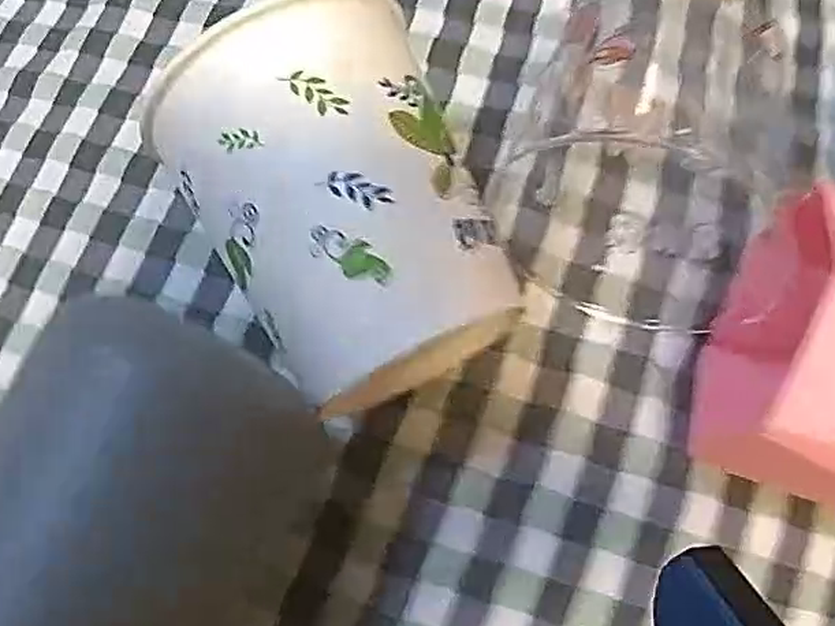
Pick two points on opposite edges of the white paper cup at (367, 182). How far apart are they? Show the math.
Physical size ≈ 5.7 cm
Opposite edges: (217, 246), (455, 145)
Apparent size = sqrt((455 - 217)^2 + (246 - 145)^2) = 259 px
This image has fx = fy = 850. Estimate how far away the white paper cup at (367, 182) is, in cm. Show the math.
Depth = focal length * physical size / apparent size = 850 * 5.7 / 259 = 18.7 cm
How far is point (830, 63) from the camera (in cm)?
22.8
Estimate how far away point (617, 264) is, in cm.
21.8
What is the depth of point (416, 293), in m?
0.167
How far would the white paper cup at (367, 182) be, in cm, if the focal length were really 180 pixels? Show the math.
Depth = focal length * physical size / apparent size = 180 * 5.7 / 259 = 4.0 cm
